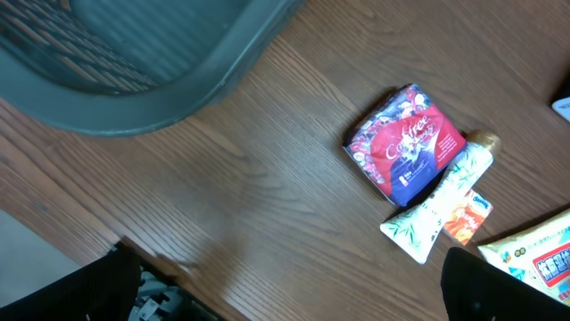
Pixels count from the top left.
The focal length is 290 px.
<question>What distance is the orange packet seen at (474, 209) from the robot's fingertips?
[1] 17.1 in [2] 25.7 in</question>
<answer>1</answer>
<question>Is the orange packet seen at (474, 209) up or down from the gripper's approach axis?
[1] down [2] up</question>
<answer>1</answer>
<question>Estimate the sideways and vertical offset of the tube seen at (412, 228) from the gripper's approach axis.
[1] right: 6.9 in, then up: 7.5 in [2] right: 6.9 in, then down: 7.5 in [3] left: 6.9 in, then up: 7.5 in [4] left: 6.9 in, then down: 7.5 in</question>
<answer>2</answer>
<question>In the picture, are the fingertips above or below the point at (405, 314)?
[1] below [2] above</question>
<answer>2</answer>
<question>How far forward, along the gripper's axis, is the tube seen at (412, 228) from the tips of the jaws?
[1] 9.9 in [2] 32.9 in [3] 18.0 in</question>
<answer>1</answer>
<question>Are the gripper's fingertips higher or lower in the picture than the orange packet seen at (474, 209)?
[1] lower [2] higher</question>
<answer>1</answer>
